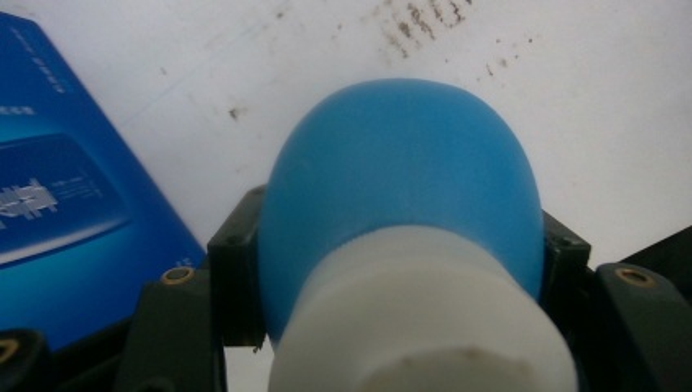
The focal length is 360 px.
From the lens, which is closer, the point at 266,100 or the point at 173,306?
the point at 173,306

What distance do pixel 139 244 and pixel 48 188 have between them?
59mm

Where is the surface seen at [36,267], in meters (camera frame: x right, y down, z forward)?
(-0.145, 0.033, 0.165)

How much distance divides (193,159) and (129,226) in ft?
0.223

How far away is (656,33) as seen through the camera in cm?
23.9

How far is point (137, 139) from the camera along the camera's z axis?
269 mm

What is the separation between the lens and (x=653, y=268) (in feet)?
0.925

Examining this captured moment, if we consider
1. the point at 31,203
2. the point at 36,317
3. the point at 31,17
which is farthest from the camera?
the point at 31,17

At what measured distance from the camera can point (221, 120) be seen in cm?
26.4

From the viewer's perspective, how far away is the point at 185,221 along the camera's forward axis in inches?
11.17

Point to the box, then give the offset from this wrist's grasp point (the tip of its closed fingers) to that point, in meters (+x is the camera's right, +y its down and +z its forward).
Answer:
[66, 203], offset (-0.166, -0.004, 0.082)

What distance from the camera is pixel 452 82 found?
0.828ft

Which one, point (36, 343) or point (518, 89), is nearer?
point (36, 343)

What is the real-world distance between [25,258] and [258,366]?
0.691ft

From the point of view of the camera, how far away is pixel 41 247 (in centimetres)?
17.1

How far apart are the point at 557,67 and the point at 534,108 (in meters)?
0.031

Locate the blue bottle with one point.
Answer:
(400, 172)

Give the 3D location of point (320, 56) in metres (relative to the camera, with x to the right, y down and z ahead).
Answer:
(-0.018, -0.099, 0.250)

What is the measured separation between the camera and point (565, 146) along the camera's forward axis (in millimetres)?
262
